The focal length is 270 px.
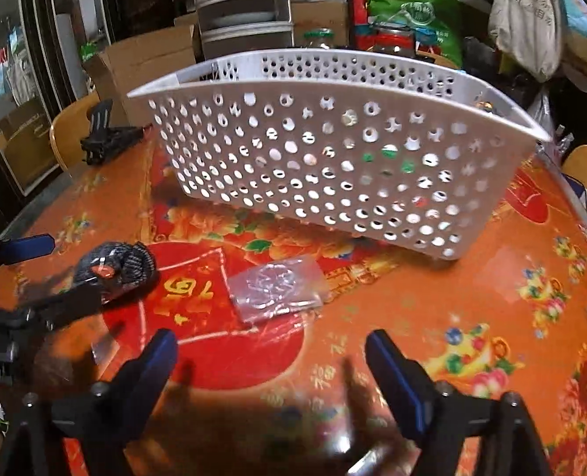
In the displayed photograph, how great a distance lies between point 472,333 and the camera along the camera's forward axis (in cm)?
15.1

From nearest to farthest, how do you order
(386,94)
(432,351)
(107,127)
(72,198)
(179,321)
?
(386,94) < (432,351) < (179,321) < (72,198) < (107,127)

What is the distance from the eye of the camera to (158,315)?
0.173 m

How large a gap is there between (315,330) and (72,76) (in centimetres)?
151.8

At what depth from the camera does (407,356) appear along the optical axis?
0.479 ft

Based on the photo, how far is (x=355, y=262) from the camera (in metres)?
0.201

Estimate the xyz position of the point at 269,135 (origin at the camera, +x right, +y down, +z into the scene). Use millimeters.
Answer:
(-14, -64, 160)

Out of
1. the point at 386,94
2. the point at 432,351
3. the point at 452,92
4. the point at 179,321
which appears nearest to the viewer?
the point at 386,94

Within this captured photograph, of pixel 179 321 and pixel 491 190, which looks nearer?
pixel 491 190

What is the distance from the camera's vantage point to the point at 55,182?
366 millimetres

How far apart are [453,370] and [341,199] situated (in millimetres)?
136

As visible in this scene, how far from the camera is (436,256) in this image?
18.7 centimetres

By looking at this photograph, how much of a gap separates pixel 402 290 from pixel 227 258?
0.444 feet

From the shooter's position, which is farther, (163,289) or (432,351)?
(163,289)

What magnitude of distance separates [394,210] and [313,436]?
0.145 metres

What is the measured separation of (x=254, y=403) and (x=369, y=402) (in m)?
0.066

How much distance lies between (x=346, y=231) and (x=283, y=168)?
0.080 metres

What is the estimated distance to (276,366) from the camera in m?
0.147

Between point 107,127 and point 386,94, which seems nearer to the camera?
point 386,94

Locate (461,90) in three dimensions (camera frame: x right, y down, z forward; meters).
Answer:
(0.194, -0.170, 0.233)

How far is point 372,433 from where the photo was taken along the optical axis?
0.115 metres

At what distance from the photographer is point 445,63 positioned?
0.728m

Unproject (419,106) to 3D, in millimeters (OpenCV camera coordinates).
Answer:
(62, -65, 111)
